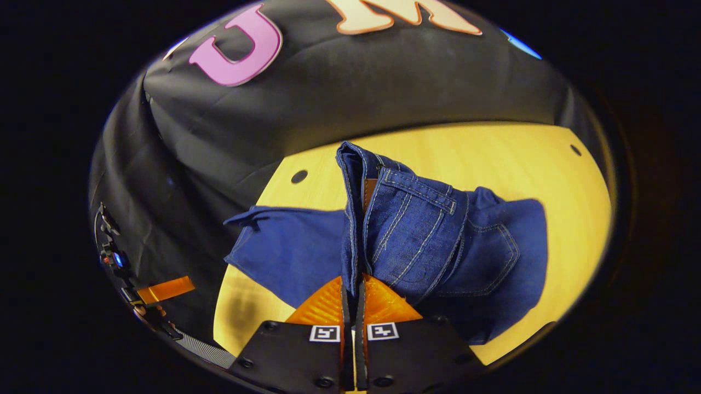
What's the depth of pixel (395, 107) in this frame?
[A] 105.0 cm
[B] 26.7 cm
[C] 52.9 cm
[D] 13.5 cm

B

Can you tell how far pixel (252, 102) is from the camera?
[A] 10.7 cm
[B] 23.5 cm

B

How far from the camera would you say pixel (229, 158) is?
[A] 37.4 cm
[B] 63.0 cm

A

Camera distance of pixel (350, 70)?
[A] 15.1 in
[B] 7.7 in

B

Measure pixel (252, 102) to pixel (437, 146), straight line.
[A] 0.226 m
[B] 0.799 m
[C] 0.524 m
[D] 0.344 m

D

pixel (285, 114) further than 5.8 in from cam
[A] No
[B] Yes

B

